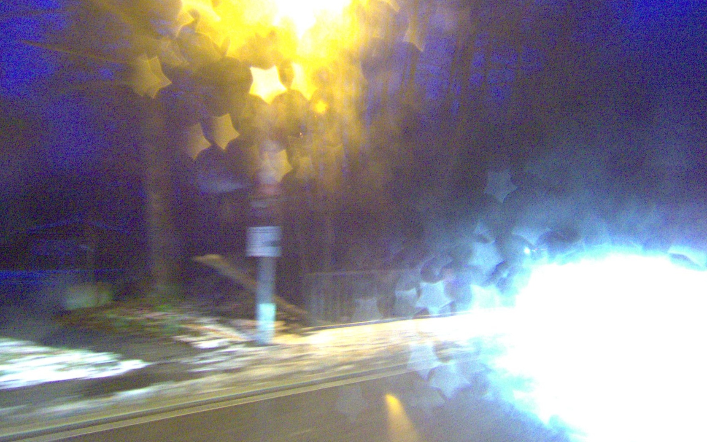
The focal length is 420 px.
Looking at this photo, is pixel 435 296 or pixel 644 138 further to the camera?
pixel 644 138

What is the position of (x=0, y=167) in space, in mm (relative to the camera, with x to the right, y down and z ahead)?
(-8893, -1296, 10684)

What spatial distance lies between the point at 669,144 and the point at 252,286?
31.5 m

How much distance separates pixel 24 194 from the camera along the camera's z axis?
142 feet

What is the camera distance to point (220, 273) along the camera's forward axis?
798 centimetres

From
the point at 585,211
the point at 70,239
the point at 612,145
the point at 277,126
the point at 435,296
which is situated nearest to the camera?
the point at 277,126

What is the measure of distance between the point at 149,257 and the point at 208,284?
6792 mm

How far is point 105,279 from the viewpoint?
9.71m

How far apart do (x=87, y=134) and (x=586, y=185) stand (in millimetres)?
17943

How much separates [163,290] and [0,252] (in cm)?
2972

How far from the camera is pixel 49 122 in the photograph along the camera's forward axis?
12.5 m

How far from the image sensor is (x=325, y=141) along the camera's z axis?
47.4ft

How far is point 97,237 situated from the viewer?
33.0m

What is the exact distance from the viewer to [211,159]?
23.4 metres

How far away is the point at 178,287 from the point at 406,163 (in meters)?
14.3

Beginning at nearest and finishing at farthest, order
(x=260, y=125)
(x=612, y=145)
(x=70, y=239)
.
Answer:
(x=260, y=125) < (x=612, y=145) < (x=70, y=239)

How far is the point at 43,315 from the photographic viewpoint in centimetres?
837

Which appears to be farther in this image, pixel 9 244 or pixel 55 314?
pixel 9 244

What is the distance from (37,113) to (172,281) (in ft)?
21.7

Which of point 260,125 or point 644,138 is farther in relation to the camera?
point 644,138

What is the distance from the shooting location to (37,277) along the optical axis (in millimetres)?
18296

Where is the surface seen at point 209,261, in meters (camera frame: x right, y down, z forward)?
(-2.68, 0.73, 7.75)

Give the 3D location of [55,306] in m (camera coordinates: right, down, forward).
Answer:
(-6.20, 1.72, 8.71)
